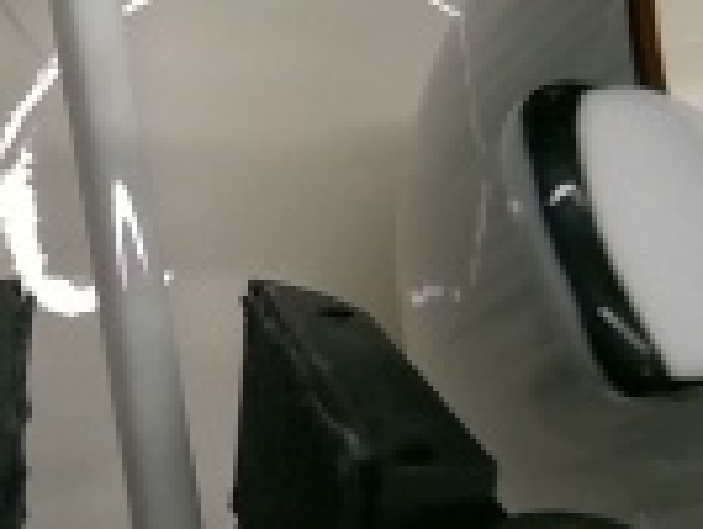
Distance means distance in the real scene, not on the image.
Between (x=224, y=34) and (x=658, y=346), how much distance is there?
0.110 metres

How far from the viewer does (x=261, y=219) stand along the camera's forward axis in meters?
0.155

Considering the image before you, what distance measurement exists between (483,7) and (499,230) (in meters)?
0.028

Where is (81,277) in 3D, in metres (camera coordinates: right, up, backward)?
(-0.032, -0.001, -0.137)

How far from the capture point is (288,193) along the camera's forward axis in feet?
0.520

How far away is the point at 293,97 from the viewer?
0.536ft

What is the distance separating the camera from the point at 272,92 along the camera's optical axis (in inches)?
6.37

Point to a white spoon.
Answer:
[140,362]

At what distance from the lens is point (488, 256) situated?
10.1 centimetres

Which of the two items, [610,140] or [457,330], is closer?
[610,140]

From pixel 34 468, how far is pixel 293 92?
0.066 meters

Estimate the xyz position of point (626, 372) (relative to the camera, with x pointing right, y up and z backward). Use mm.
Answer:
(13, -5, -60)

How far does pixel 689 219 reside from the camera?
0.220 ft

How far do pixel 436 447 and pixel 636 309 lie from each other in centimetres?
2.2

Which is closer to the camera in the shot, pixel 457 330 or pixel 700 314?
pixel 700 314

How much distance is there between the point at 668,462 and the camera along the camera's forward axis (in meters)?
0.091

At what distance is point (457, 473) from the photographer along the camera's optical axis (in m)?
0.076
